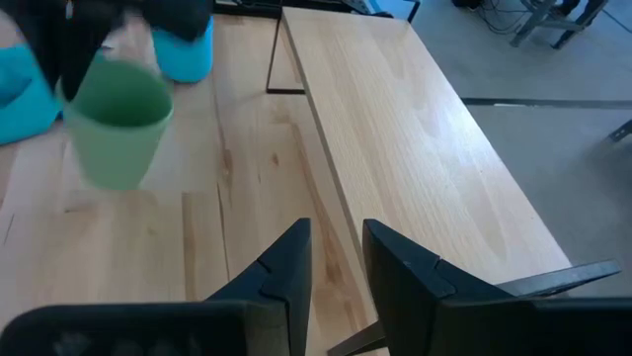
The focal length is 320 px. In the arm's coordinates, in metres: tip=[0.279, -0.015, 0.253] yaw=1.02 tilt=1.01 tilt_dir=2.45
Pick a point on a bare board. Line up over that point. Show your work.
Bare board: at (415, 129)
Where the gripper would land: (266, 351)
Offset right in the image ≈ 0.126 m
Offset up in the image ≈ 0.197 m
Image right, in the arm's axes = (cos(yaw), sin(yaw)) = (cos(1.02), sin(1.02)) = (0.523, 0.852)
Image up, in the arm's axes = (-sin(yaw), cos(yaw)) = (-0.852, 0.523)
Move = offset right · image right + offset up · image up = 0.126 · (0.523, 0.852) + 0.197 · (-0.852, 0.523) = (-0.102, 0.210) m
Goal = tip + move = (0.279, -0.015) + (-0.102, 0.210) = (0.177, 0.195) m
Length of the move = √((-0.102)² + 0.210²) = 0.233 m
Already lined up (within 0.02 m)? 0.233 ≥ 0.02, so no
